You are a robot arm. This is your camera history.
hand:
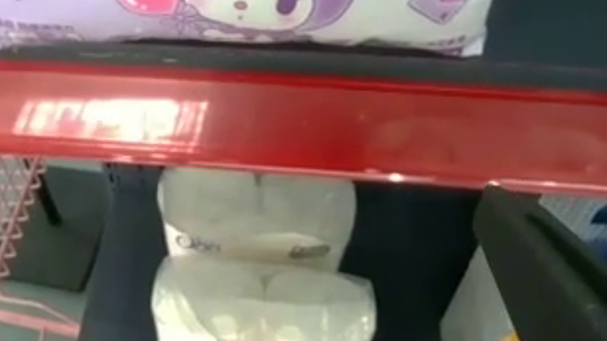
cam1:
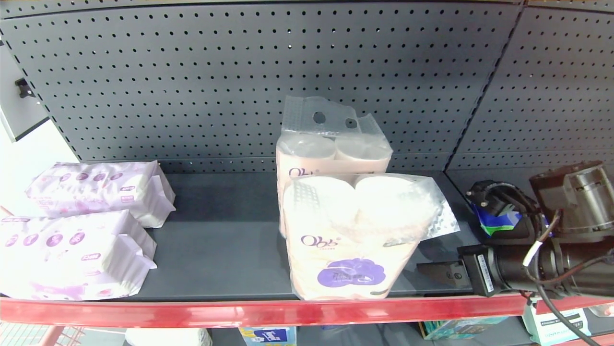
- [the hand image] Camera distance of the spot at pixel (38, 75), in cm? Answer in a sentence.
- The spot at pixel (38, 75) sits about 24.1 centimeters away.
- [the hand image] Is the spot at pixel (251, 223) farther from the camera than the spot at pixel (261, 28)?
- Yes.
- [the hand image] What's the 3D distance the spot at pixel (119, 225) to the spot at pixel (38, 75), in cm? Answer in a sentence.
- That's roughly 45.1 centimeters.
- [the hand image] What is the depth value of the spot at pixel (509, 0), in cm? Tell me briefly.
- About 28.7 centimeters.
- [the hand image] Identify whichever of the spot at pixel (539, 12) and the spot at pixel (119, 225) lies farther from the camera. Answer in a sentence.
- The spot at pixel (119, 225) is farther.
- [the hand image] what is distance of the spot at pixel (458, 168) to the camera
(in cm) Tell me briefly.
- Roughly 26.3 centimeters.
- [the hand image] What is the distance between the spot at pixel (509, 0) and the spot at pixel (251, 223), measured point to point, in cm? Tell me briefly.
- About 28.2 centimeters, straight-line.
